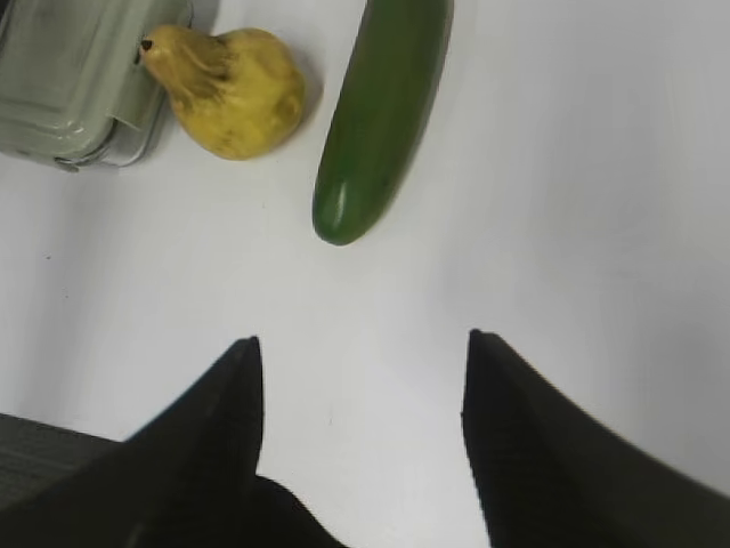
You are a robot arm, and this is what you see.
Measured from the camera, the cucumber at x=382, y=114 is 292 millimeters away.
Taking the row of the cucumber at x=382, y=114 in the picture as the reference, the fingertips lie below it.
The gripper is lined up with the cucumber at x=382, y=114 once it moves 14 millimeters to the right and 18 millimeters up.
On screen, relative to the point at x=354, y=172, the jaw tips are lower.
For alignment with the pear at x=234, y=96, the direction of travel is left.
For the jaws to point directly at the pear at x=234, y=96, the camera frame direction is up.
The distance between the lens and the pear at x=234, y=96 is 290 millimeters.
